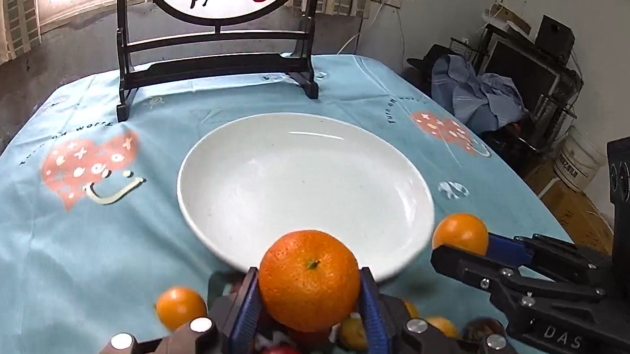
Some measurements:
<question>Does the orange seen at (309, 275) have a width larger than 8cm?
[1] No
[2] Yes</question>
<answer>1</answer>
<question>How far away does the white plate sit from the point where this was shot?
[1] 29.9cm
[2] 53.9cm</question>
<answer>1</answer>
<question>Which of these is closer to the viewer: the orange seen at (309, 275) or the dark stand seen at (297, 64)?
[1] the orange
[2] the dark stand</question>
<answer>1</answer>
